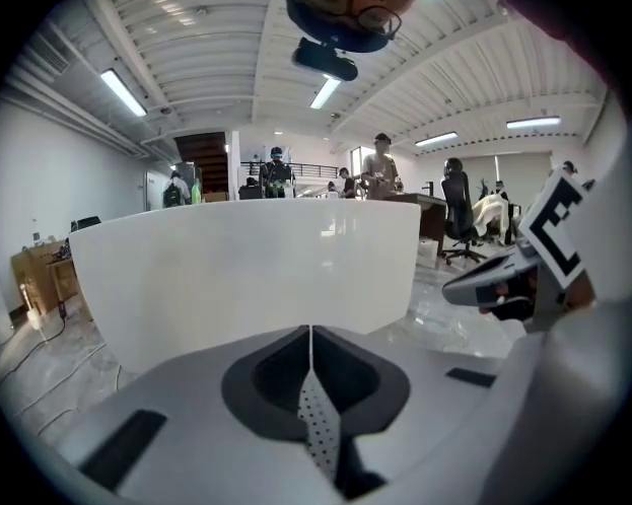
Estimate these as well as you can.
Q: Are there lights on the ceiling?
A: Yes, several long lights are lit on the ceiling.
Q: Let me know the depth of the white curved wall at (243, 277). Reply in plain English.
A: The depth is 381 mm.
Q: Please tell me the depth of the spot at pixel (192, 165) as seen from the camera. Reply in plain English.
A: It's about 2464 mm away.
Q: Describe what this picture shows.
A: A wide-angle view over a grey gripper shows a curved white surface in a bright room with people, desks and office chairs in the background, and another device with a black-and-white marker on the right.
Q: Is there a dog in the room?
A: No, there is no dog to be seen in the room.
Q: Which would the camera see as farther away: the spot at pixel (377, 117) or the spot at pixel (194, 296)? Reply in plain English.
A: Farther: the spot at pixel (377, 117)
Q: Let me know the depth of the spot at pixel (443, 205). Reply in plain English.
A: 1549 mm, roughly.
